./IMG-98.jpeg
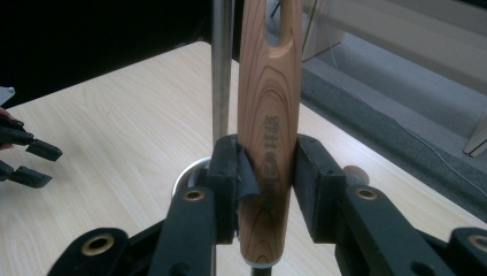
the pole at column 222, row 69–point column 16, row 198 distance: 374 millimeters
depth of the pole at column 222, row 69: 250 millimeters
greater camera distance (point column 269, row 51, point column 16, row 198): point column 16, row 198
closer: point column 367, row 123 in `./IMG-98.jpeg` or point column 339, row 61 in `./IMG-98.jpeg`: point column 367, row 123 in `./IMG-98.jpeg`
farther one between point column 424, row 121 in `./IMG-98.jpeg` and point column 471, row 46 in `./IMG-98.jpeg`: point column 424, row 121 in `./IMG-98.jpeg`
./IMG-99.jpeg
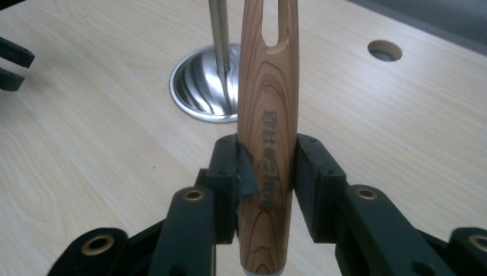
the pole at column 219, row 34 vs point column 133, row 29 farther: point column 133, row 29
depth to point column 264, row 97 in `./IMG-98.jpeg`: 86 millimeters
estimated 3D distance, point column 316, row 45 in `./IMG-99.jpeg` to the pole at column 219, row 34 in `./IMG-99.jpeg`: 170 millimeters
